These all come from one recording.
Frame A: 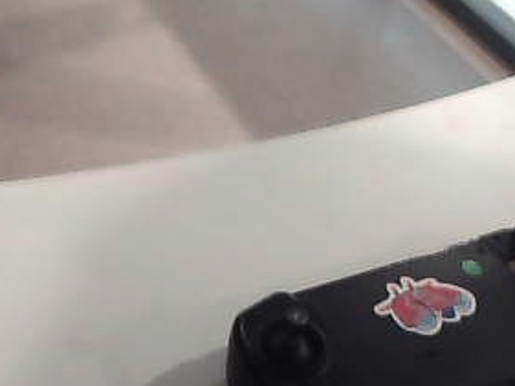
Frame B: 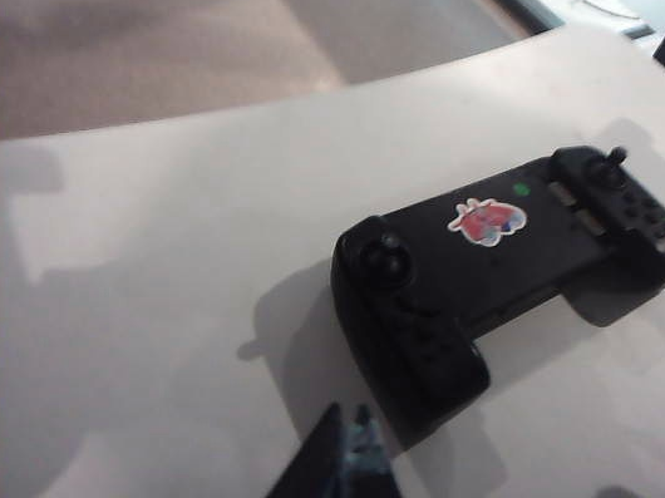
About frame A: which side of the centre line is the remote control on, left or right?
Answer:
Right
